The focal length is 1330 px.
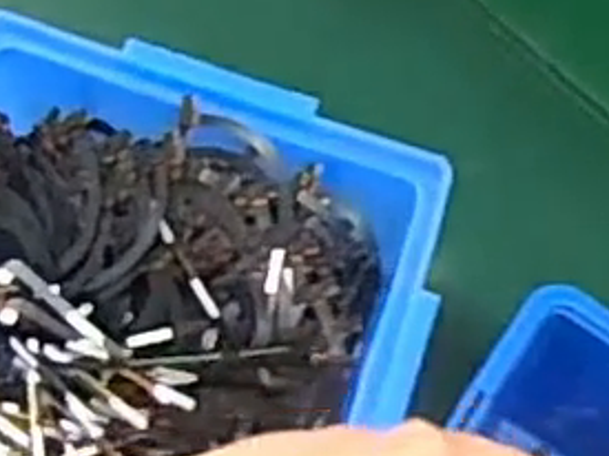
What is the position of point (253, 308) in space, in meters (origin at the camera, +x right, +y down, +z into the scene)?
(-0.012, 0.020, 0.326)

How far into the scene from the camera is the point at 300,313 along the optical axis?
32.9cm

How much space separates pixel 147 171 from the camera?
32.1cm

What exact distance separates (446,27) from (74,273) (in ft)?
0.541

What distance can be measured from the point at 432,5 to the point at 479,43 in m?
0.019

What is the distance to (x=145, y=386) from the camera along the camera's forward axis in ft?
1.050

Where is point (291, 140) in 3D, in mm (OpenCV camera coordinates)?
(-3, -22, 330)

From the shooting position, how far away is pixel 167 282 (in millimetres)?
327

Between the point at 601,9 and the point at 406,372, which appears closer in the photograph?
the point at 406,372

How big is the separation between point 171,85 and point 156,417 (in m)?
0.082

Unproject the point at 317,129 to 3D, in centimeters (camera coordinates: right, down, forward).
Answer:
(0.3, -2.4, 33.0)

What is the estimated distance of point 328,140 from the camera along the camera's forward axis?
32.9 centimetres

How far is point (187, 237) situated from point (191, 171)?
0.053ft

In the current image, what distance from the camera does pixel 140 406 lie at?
1.054 ft

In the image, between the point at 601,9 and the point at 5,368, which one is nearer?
the point at 5,368

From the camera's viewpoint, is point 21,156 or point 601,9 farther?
point 601,9

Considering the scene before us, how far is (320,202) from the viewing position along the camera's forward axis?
1.095ft

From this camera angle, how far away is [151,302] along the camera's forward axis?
326mm

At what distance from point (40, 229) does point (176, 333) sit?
0.140 ft

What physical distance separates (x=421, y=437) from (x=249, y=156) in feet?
0.436

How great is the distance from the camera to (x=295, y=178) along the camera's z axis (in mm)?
332
